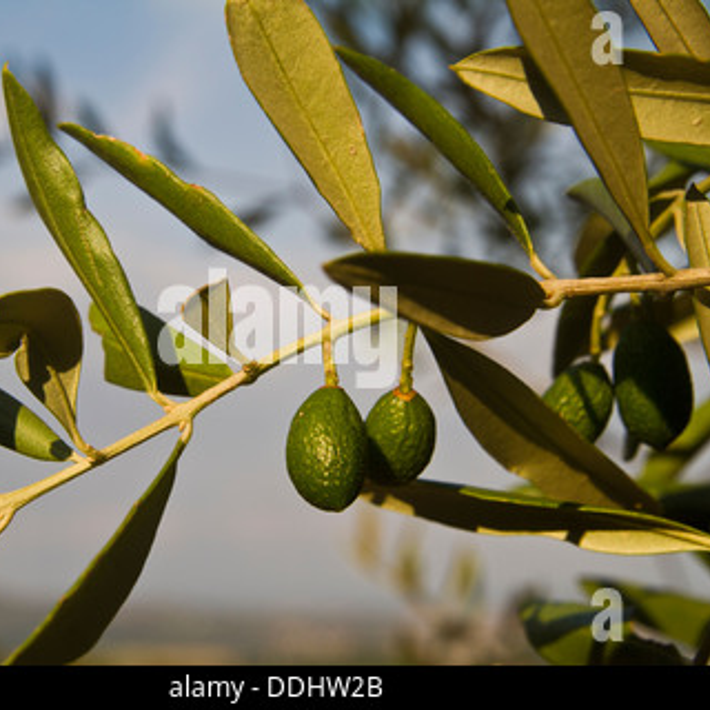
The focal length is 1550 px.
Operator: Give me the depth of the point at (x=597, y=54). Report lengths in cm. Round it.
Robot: 21 cm
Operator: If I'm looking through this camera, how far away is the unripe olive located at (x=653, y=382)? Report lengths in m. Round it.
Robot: 0.25 m
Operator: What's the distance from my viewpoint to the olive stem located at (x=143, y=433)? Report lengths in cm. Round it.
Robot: 23 cm
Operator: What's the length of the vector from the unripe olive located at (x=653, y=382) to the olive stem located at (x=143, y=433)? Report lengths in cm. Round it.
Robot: 8 cm
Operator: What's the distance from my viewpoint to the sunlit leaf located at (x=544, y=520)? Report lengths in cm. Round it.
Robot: 24 cm
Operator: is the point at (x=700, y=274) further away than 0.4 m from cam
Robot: no
